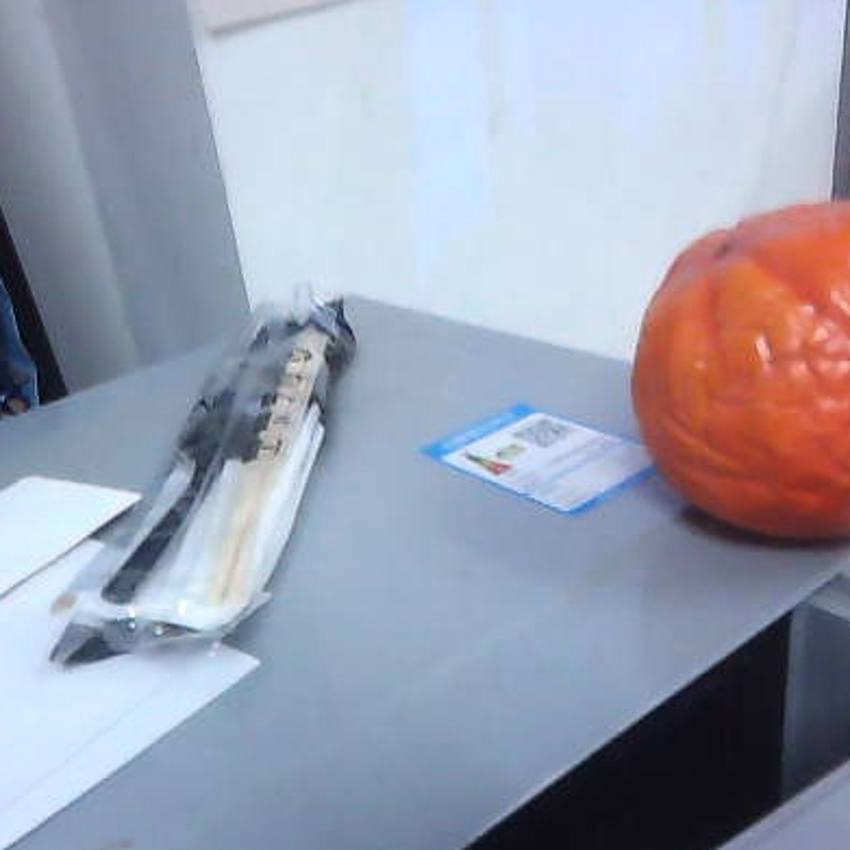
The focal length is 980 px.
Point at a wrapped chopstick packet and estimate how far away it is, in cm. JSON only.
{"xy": [216, 488], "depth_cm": 28.4}
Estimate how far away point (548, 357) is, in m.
0.365
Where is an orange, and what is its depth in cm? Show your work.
Position in the image: (816, 370)
Endpoints: (813, 203), (813, 540)
Apparent size = 540 − 203 = 337 px
Physical size ≈ 7.3 cm
Distance = focal length × physical size / apparent size = 980 × 7.3 / 337 = 21.2 cm
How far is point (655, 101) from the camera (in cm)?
71.3
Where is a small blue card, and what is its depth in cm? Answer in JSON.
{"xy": [538, 457], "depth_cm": 29.4}
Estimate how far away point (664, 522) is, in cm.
25.3
